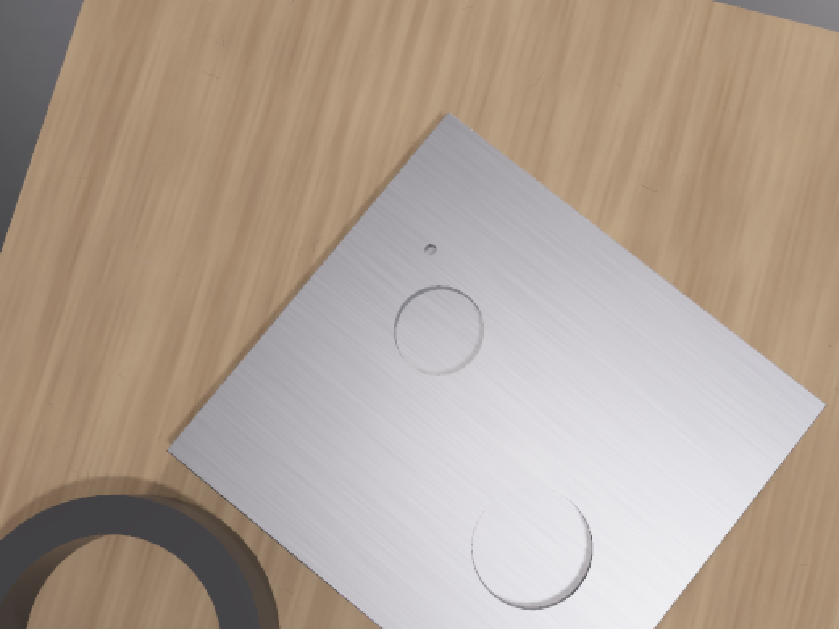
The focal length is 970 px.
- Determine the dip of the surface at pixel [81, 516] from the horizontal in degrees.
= 0
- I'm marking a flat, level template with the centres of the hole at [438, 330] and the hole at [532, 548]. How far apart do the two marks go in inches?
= 3.2
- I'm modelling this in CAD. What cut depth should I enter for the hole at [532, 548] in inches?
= 0.3
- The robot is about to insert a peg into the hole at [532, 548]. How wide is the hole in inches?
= 1.6
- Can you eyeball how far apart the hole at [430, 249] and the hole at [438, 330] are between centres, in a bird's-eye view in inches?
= 1.1
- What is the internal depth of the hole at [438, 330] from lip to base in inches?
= 0.3
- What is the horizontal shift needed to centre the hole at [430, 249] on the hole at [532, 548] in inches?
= 4.3
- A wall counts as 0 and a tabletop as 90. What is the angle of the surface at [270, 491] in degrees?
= 90
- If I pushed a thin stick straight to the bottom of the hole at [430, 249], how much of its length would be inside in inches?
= 0.2
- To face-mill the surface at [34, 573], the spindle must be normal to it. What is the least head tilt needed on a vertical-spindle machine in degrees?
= 89
